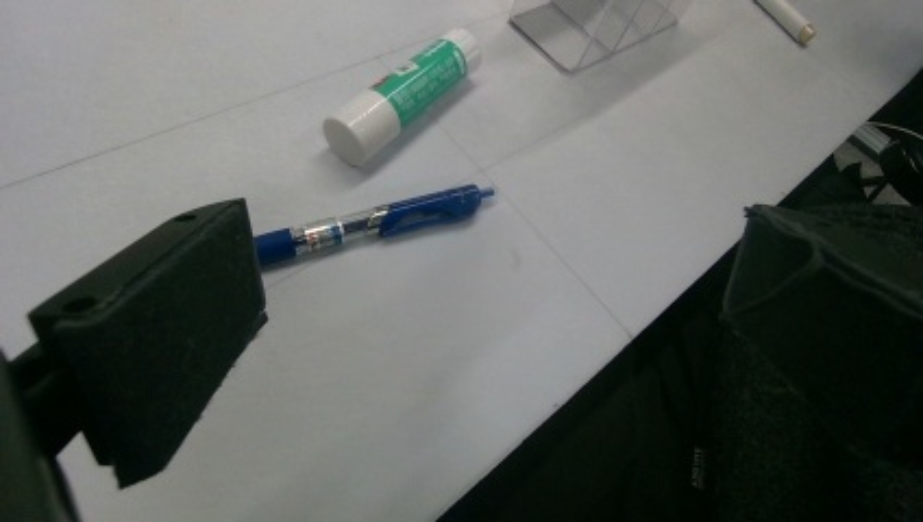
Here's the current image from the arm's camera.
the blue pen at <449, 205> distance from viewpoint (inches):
8.5
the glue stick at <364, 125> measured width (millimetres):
22
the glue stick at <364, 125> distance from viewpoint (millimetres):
209
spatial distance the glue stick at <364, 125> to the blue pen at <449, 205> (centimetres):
5.2
